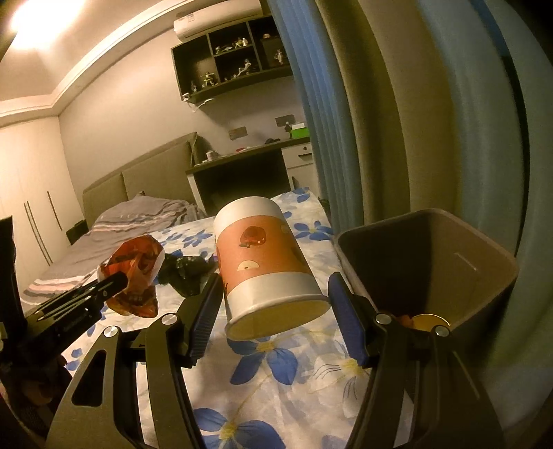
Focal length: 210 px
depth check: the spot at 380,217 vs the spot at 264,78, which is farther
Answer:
The spot at 264,78.
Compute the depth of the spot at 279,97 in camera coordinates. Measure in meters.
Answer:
About 1.750 meters.
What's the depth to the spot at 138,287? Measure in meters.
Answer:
About 0.184 meters.
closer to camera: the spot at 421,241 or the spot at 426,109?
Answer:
The spot at 426,109.
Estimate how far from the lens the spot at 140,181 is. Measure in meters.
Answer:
About 1.812 meters.
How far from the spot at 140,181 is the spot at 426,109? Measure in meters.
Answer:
About 2.260 meters.
